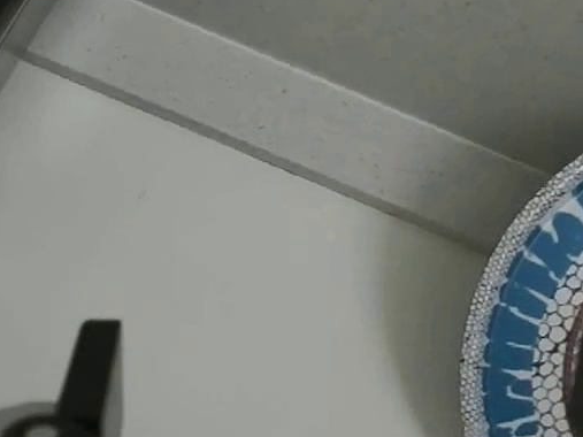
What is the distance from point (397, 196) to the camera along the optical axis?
31.90 inches

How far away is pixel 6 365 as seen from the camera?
0.661 m

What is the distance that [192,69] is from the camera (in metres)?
0.814

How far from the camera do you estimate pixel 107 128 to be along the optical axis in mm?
778

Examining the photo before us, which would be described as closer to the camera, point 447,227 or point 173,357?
point 173,357

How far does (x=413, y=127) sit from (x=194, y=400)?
34.7 centimetres

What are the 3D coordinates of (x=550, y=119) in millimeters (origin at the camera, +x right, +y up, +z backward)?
(231, 89, -806)

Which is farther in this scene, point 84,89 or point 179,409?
point 84,89

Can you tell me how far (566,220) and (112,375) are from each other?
61.7 centimetres

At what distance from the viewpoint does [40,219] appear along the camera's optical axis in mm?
723

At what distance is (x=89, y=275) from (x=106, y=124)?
0.152 m

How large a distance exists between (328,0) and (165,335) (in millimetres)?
324

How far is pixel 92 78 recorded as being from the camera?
786 mm

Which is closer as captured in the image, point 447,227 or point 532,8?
point 532,8

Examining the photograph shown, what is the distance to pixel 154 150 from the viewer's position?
779 millimetres

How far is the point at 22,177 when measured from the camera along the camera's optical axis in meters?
0.735

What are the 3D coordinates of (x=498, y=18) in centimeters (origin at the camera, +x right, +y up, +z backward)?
(16.6, 16.2, -72.5)

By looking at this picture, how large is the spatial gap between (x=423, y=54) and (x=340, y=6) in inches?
3.41

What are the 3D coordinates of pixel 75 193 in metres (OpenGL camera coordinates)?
(-0.194, 0.023, -0.742)

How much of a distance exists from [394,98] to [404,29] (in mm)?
91

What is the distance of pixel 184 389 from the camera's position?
0.691m
